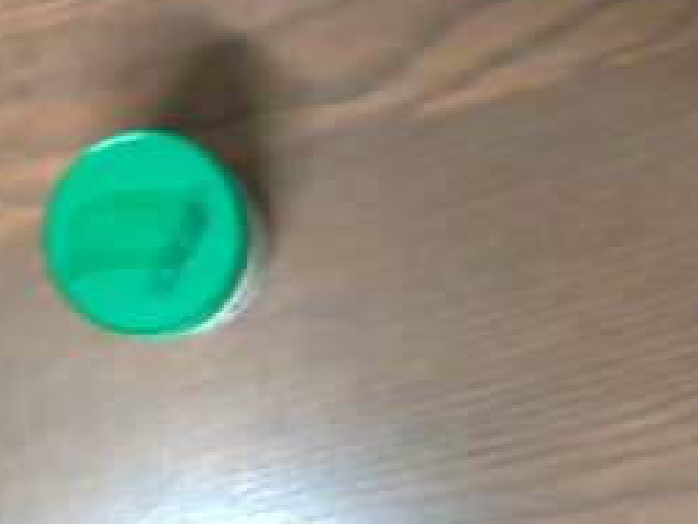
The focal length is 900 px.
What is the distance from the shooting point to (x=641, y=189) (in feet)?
1.186

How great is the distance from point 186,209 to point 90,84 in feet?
0.388

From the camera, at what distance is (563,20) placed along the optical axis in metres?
0.365

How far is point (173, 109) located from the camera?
0.368 metres

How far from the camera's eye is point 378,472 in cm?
35.8

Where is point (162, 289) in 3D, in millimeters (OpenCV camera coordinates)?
(-60, 9, 281)

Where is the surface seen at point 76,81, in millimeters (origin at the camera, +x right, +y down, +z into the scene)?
(-114, -75, 369)

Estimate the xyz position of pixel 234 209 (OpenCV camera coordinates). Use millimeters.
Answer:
(-37, -16, 283)

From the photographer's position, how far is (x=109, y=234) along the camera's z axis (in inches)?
11.10

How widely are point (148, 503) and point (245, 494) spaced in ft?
0.134

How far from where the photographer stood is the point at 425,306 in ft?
1.186

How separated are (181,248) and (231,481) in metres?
0.122

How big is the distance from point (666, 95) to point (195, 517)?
247 millimetres

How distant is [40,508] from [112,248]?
0.474 ft

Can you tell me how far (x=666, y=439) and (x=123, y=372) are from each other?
8.47 inches

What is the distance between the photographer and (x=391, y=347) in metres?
0.361

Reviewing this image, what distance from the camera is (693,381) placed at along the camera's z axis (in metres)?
0.357

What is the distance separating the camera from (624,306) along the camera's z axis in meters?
0.360
